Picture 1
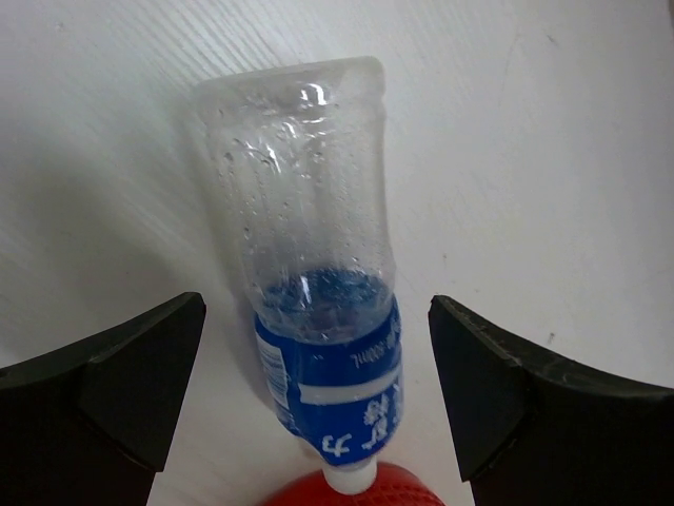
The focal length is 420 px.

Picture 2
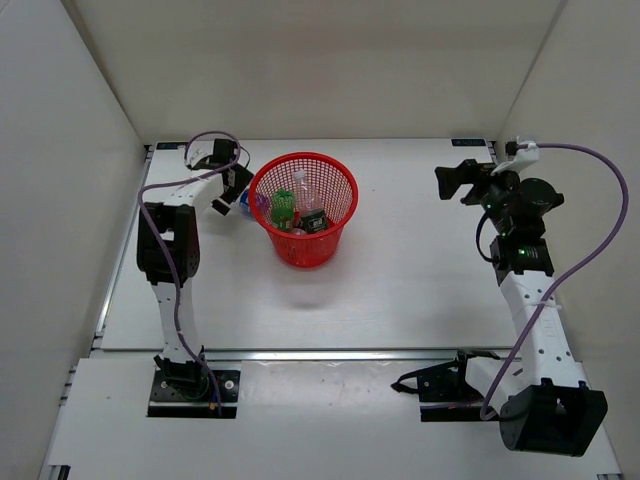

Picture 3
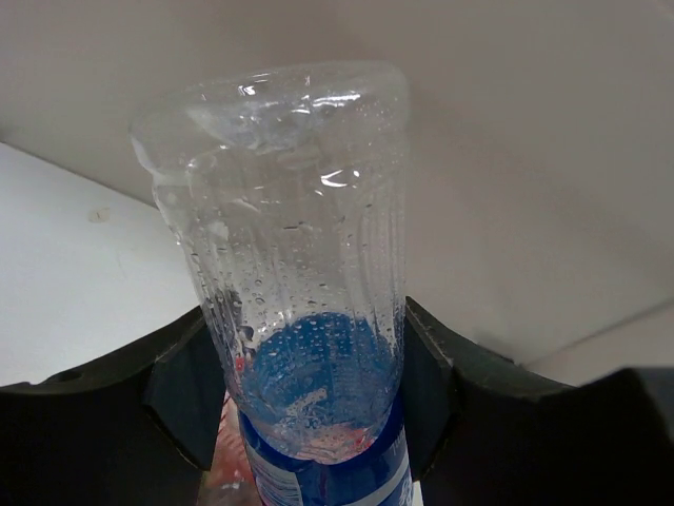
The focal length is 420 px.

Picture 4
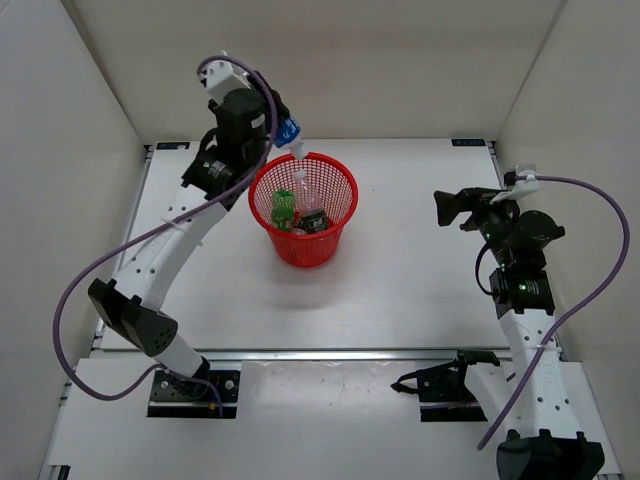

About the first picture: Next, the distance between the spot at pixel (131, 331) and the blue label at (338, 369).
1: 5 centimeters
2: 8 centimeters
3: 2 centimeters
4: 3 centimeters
2: 8 centimeters
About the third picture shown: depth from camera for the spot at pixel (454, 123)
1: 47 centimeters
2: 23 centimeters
1: 47 centimeters
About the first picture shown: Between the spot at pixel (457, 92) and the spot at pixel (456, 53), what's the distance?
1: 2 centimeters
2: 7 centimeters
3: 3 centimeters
1: 2 centimeters
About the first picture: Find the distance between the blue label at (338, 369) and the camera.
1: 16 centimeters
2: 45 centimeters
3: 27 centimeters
1: 16 centimeters
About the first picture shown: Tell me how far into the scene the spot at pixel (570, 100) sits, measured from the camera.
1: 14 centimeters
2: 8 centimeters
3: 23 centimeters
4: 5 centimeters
3: 23 centimeters
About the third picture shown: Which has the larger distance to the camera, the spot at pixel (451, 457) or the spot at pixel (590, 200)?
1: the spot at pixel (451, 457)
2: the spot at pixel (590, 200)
2: the spot at pixel (590, 200)
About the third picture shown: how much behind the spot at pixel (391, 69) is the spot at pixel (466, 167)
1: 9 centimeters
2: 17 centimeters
1: 9 centimeters
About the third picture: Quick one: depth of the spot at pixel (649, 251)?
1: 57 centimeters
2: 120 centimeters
1: 57 centimeters
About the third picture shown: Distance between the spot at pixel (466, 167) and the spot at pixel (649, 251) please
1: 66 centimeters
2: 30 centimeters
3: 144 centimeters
2: 30 centimeters
